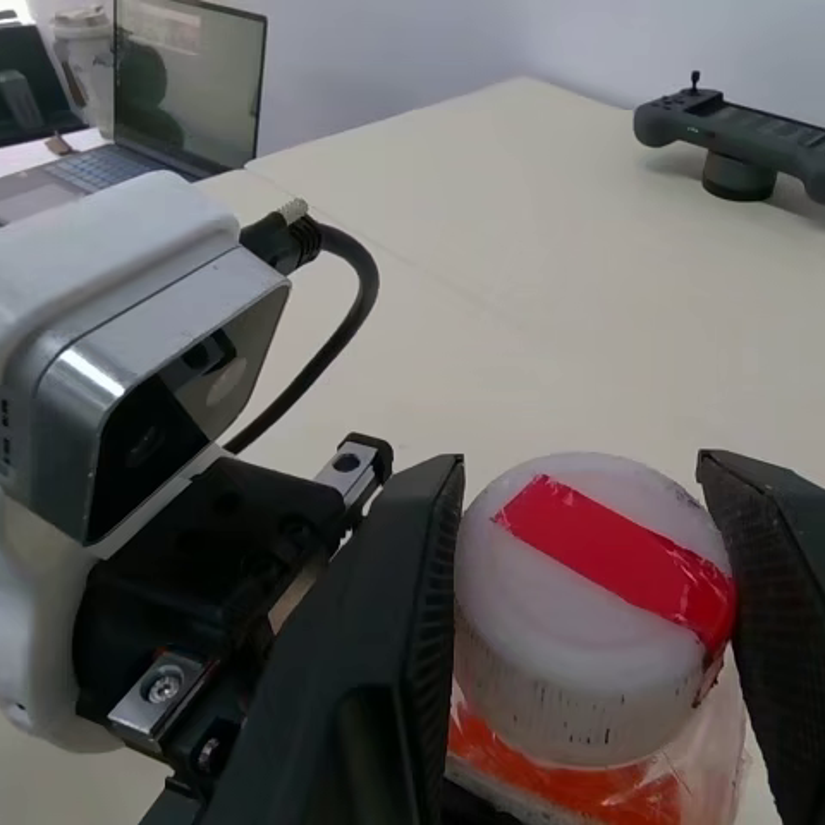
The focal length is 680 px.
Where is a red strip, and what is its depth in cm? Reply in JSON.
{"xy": [635, 562], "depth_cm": 8.5}
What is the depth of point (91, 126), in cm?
105.1
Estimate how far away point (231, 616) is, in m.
0.122
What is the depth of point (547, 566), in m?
0.085
